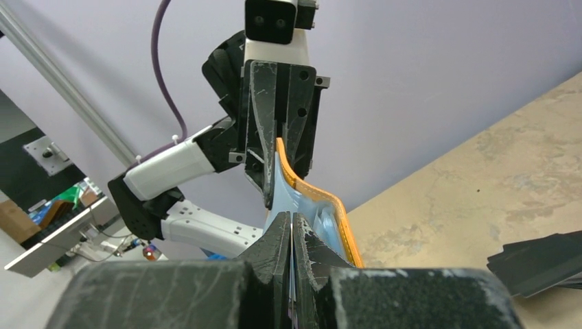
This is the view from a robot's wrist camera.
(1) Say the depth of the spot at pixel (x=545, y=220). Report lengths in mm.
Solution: 416
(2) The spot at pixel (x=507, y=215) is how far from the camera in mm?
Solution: 461
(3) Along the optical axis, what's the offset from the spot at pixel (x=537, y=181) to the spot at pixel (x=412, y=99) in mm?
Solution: 229
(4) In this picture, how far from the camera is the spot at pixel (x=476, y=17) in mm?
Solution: 653
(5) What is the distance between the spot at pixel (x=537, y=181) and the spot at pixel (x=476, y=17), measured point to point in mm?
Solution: 398
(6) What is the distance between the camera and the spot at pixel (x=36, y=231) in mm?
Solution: 2433
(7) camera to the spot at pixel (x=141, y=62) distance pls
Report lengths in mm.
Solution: 667
